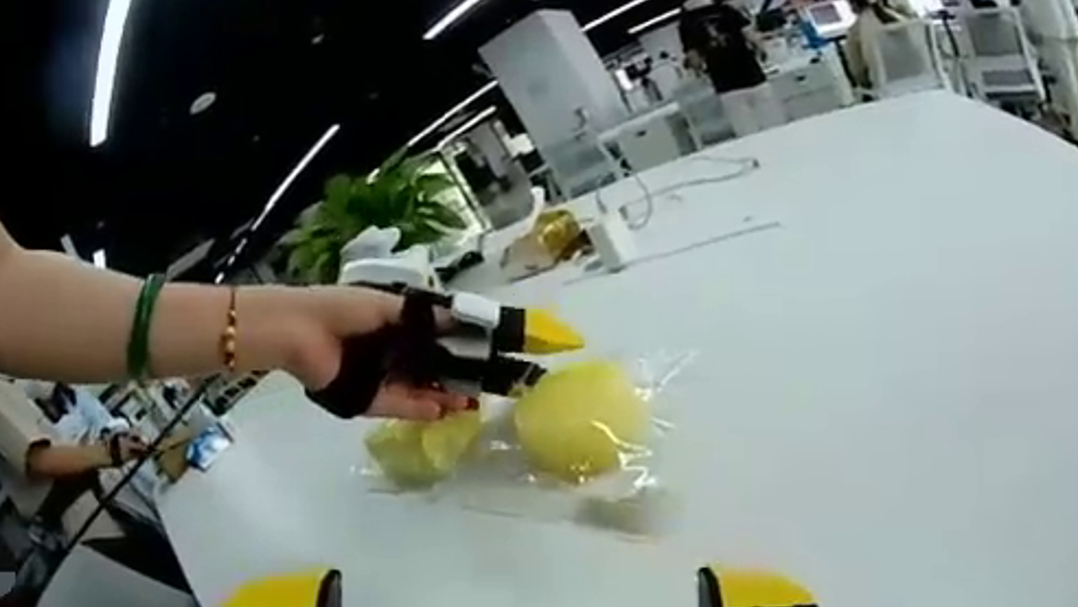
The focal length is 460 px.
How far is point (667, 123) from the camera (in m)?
2.71
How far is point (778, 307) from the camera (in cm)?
30.2
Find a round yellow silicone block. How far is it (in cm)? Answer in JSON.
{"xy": [586, 417], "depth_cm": 25.9}
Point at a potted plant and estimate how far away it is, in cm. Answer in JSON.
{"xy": [399, 198], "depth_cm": 82.5}
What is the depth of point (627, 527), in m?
0.22
